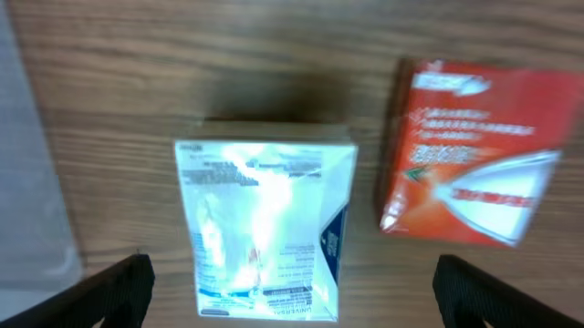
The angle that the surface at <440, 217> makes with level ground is 5°.
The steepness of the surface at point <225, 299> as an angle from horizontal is 5°.
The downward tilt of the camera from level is 68°.
